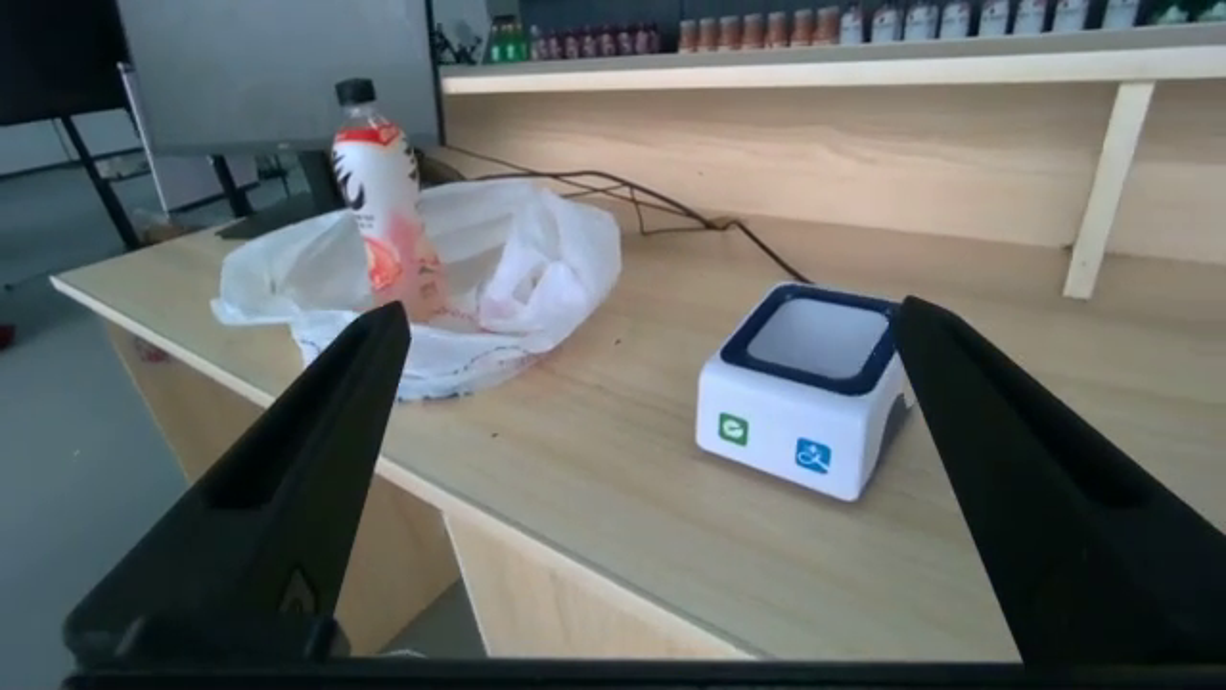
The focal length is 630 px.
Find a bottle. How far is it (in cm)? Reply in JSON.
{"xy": [372, 154], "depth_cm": 51.4}
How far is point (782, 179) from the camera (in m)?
0.696
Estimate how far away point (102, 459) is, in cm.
194.0
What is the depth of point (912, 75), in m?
0.483
